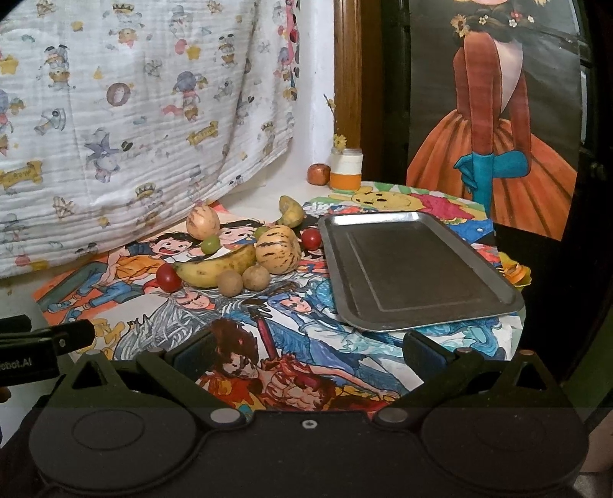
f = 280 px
What is the distance between the spot at pixel (393, 286) and the metal tray @ (417, 268), measured point to point in millimeters? The spot at pixel (393, 286) and the metal tray @ (417, 268) sit about 57 mm from each other.
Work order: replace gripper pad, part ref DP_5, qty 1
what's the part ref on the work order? The part ref is DP_5.
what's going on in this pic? A gripper faces a table with a colorful cartoon-print cover, holding a pile of assorted fruit and an empty metal tray, with a patterned cloth and a poster of a figure in an orange dress behind.
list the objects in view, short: Assorted fruit, metal tray, jar, patterned cloth, poster, gripper
How much distance separates the camera from the metal tray @ (417, 268) in millimeters? The distance between the camera and the metal tray @ (417, 268) comes out to 335 mm.
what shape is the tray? It's rectangular with rounded corners.
